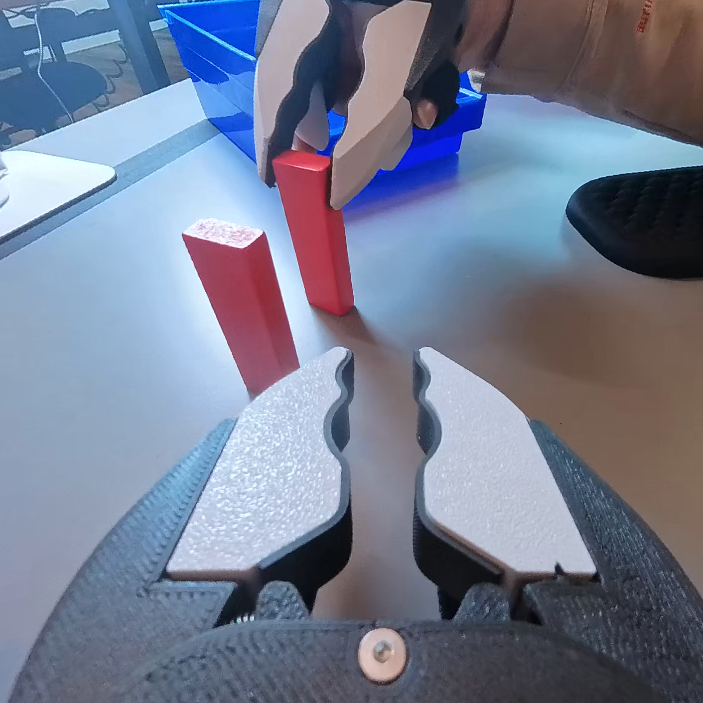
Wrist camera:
1. Tell me by how much pixel column 614, row 134 is farther from the camera than pixel column 89, row 359.
Around 19.7 cm, I think.
2. Camera-to-pixel column 289, row 388 range?
Estimated at 10.6 cm.
3. Say how far pixel column 668, row 132 is from pixel column 189, row 169.
About 41.9 cm apart.
4. From the camera's point of view, is pixel column 555, row 195 more than 20 cm away?
Yes.
5. Which of pixel column 668, row 132 and pixel column 189, row 169 is at the front, depth-wise?
pixel column 668, row 132
6. Depth reading at pixel column 610, row 424?
About 18.8 cm.
